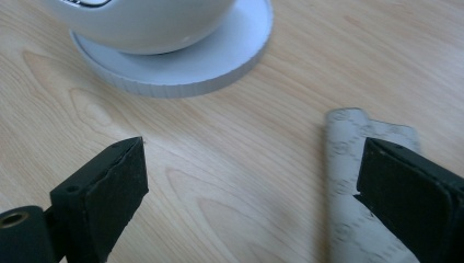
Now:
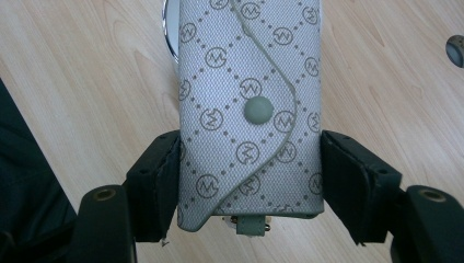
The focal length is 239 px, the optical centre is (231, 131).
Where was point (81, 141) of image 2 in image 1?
out of view
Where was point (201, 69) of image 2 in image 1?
moved
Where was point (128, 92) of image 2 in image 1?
[15, 102]
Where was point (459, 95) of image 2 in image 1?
[449, 1]
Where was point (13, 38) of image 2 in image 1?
out of view
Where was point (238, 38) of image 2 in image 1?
out of view
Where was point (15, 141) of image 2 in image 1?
out of view
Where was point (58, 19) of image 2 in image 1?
out of view
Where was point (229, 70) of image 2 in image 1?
out of view
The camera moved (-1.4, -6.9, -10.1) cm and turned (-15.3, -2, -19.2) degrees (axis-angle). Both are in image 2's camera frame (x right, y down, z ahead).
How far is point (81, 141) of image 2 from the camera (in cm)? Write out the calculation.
Match in image 1: out of view, so can't triangulate
Estimated depth ≈ 24.0 cm
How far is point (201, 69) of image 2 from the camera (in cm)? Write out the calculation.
Match in image 1: it moved, so can't triangulate
Estimated depth ≈ 8.0 cm
